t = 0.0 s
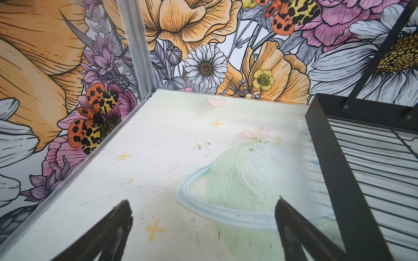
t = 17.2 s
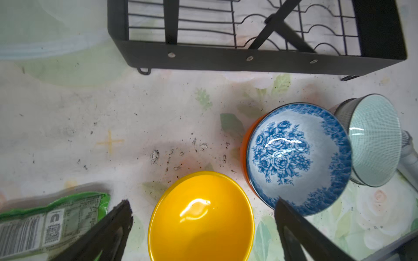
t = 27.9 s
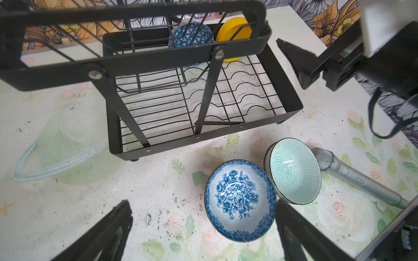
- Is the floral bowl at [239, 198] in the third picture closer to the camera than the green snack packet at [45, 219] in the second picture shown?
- no
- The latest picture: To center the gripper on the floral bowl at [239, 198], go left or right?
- right
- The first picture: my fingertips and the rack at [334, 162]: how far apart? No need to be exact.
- approximately 20 cm
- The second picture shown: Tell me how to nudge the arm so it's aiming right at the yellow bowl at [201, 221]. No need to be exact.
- left: 0 cm, down: 11 cm
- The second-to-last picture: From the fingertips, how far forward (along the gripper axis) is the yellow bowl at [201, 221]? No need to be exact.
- approximately 6 cm
